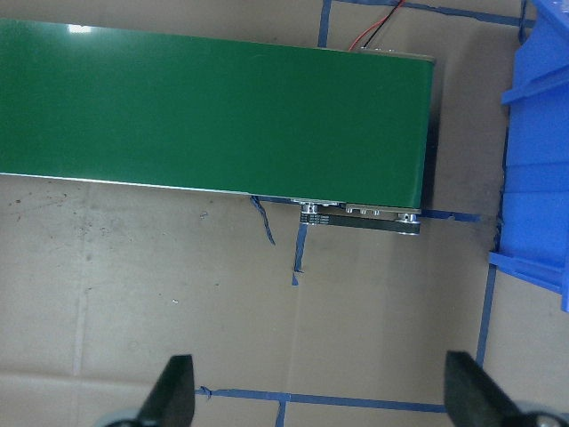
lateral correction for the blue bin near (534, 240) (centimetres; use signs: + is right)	24.6
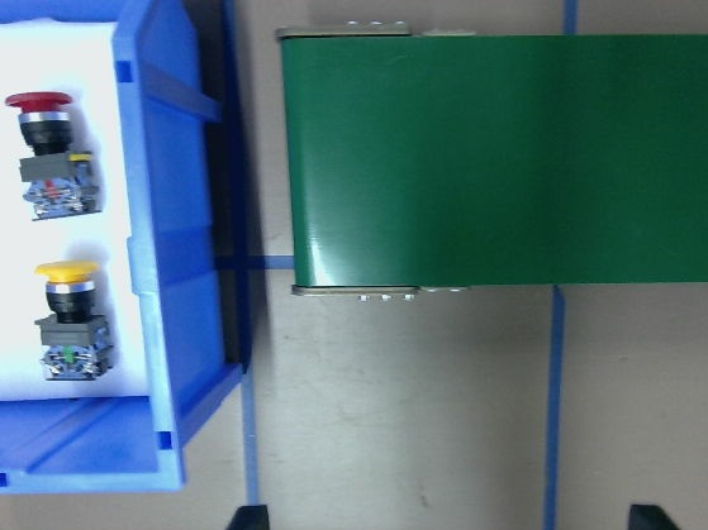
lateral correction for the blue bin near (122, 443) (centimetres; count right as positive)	-18.7
